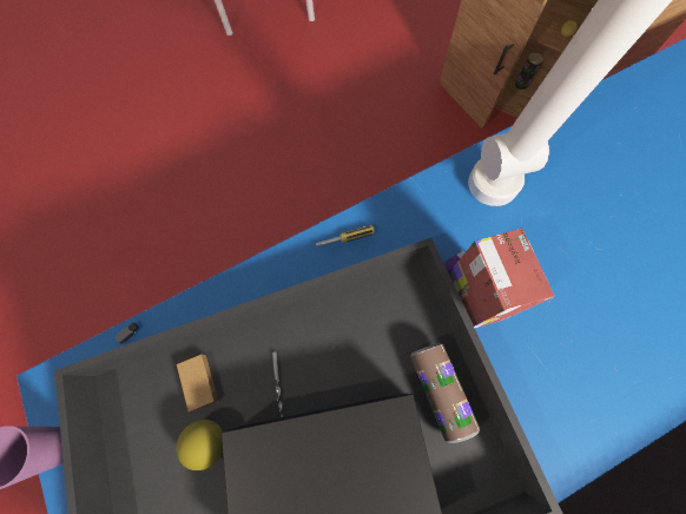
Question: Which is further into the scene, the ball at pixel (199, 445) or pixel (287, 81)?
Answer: pixel (287, 81)

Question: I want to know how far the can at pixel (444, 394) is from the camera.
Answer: ~51.9 centimetres

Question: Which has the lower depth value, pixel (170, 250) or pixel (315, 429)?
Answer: pixel (315, 429)

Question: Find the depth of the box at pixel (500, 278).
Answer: ~45.8 centimetres

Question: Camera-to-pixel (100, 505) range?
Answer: ~51.1 centimetres

